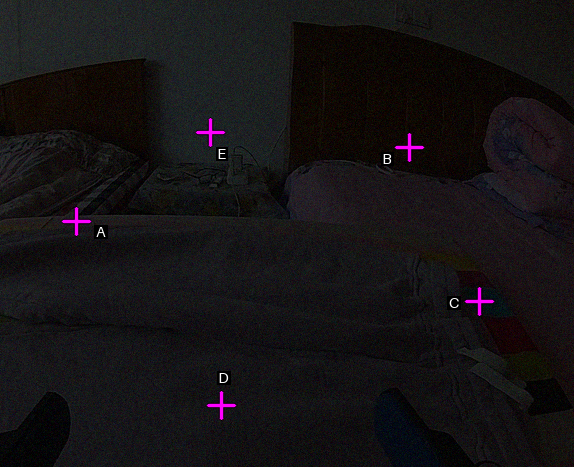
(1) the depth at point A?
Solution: 52.3 cm
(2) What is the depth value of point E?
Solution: 159.5 cm
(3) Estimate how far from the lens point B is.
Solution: 149.1 cm
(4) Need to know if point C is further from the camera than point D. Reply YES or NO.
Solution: YES
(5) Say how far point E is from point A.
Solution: 115.7 cm
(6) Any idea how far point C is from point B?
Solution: 117.6 cm
